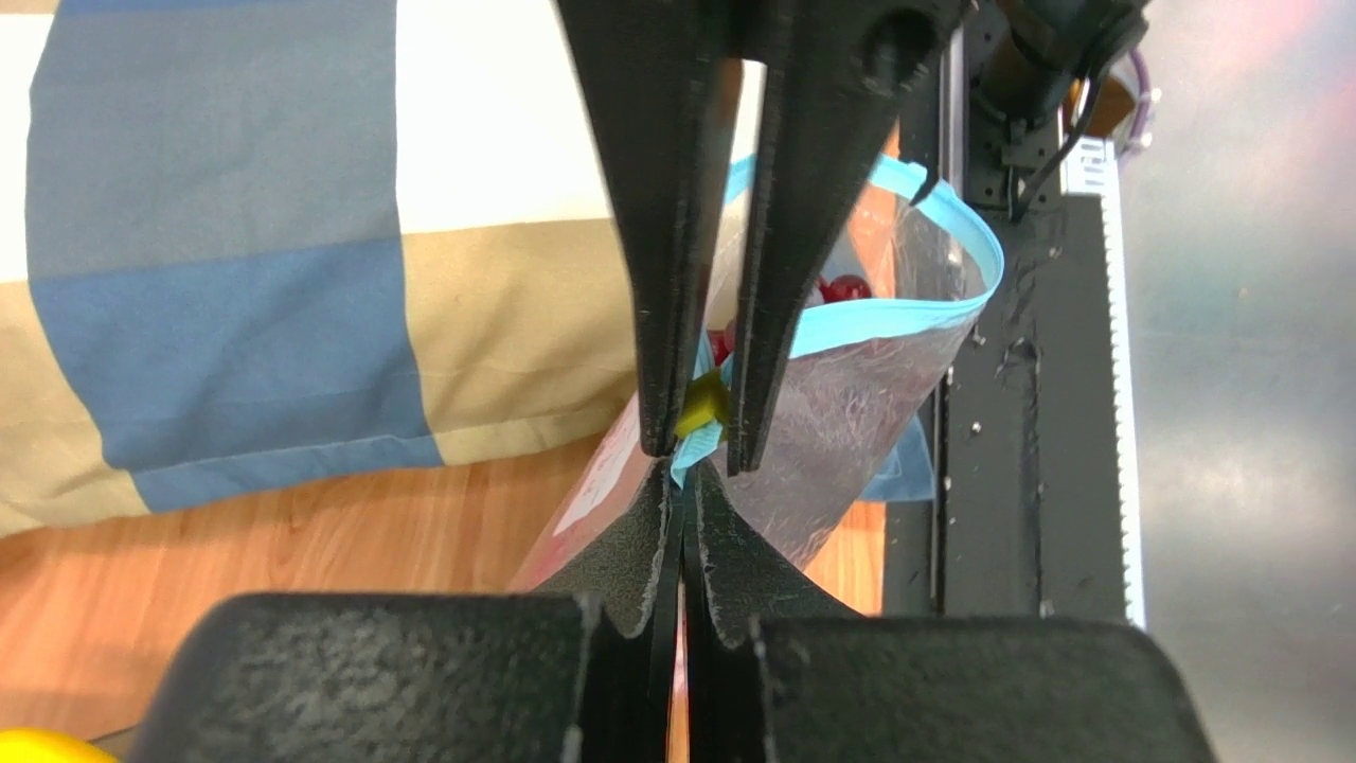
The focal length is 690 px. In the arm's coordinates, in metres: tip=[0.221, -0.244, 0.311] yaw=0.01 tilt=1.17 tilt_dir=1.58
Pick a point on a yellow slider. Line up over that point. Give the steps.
Yellow slider: at (698, 406)
Going straight down, the gripper lands at: (684, 475)
Offset right in the image ≈ 0.002 m
Offset up in the image ≈ 0.008 m
Image right, in the arm's axes = (cos(yaw), sin(yaw)) = (cos(0.01), sin(0.01)) = (1.000, 0.010)
Image up, in the arm's axes = (-sin(yaw), cos(yaw)) = (-0.010, 1.000)
Move = offset right · image right + offset up · image up = 0.002 · (1.000, 0.010) + 0.008 · (-0.010, 1.000) = (0.002, 0.008) m
Target = tip + move = (0.221, -0.244) + (0.002, 0.008) = (0.223, -0.236) m
Distance to move = √(0.002² + 0.008²) = 0.008 m
Lined up already (within 0.02 m)? 0.008 < 0.02, so yes
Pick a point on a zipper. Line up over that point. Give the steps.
Zipper: at (875, 317)
Going straight down, the gripper lands at: (684, 475)
Offset right in the image ≈ 0.044 m
Offset up in the image ≈ 0.037 m
Image right, in the arm's axes = (cos(yaw), sin(yaw)) = (cos(0.01), sin(0.01)) = (1.000, 0.010)
Image up, in the arm's axes = (-sin(yaw), cos(yaw)) = (-0.010, 1.000)
Move = offset right · image right + offset up · image up = 0.044 · (1.000, 0.010) + 0.037 · (-0.010, 1.000) = (0.044, 0.037) m
Target = tip + move = (0.221, -0.244) + (0.044, 0.037) = (0.265, -0.207) m
Distance to move = √(0.044² + 0.037²) = 0.057 m
Lined up already (within 0.02 m)? 0.057 ≥ 0.02, so no
